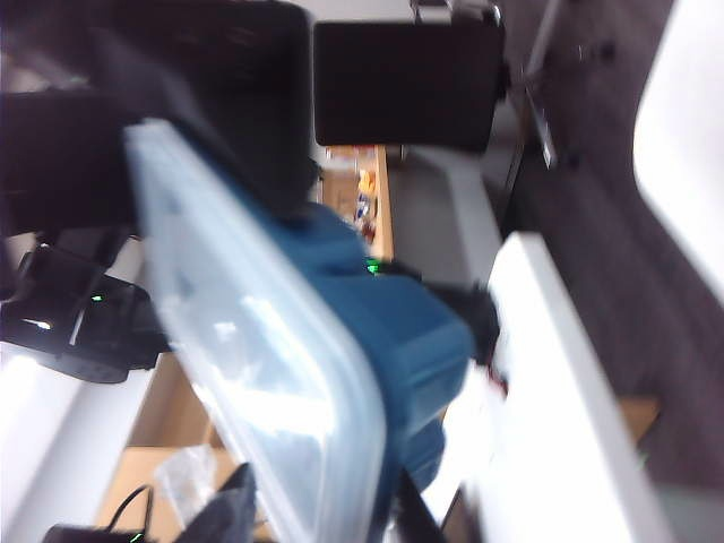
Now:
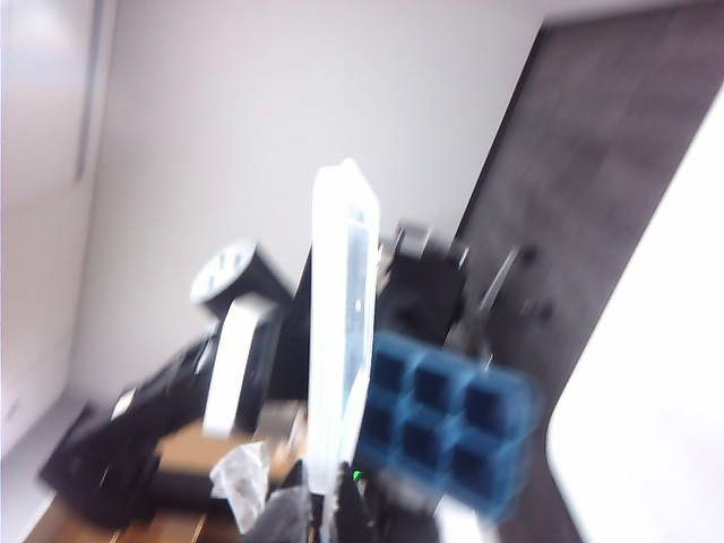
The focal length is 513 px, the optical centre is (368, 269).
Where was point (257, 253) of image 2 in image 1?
moved
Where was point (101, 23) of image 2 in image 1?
out of view
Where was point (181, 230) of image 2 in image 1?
hidden
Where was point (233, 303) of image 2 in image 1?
moved
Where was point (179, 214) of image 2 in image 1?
hidden
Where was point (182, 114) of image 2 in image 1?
out of view
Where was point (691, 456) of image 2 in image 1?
out of view
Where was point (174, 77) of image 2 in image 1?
out of view
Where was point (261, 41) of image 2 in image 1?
out of view
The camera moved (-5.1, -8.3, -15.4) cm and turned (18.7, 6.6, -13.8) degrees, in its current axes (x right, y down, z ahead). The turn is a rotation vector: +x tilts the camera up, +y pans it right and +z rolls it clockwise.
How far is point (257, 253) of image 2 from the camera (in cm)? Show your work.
Match in image 1: it moved, so can't triangulate
Depth ≈ 38.8 cm
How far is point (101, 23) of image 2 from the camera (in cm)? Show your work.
Match in image 1: out of view, so can't triangulate
Depth ≈ 252.9 cm
